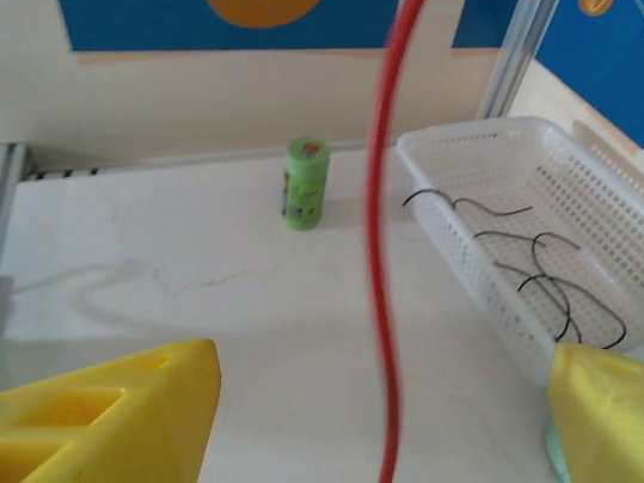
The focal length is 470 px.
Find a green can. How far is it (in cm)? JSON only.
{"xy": [305, 182], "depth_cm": 52.6}
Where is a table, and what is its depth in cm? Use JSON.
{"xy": [179, 256], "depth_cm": 51.8}
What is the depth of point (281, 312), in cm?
48.8
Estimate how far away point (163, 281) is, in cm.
49.1
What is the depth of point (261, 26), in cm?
60.7
